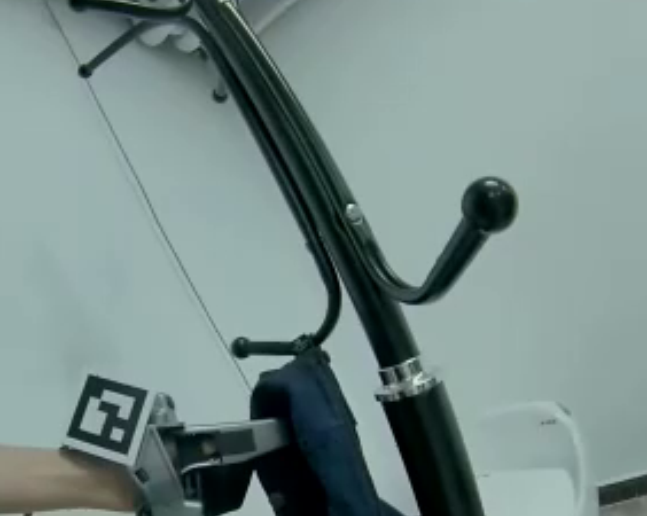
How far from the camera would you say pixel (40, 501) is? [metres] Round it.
approx. 0.16 metres
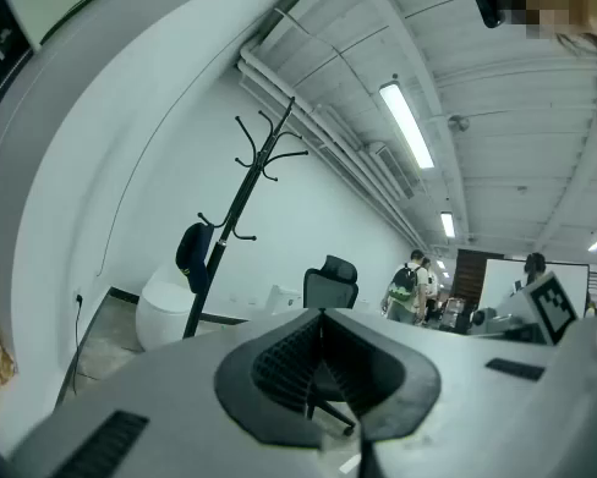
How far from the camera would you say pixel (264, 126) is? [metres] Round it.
approx. 1.98 metres
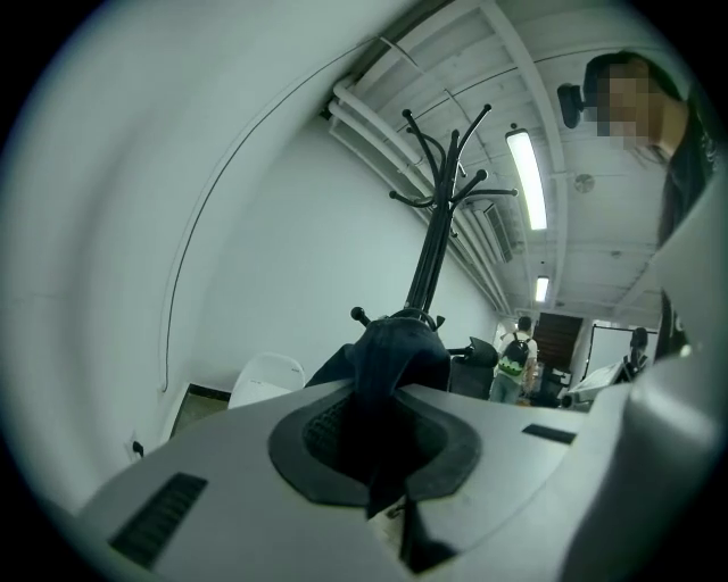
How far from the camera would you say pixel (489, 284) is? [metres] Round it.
approx. 3.12 metres
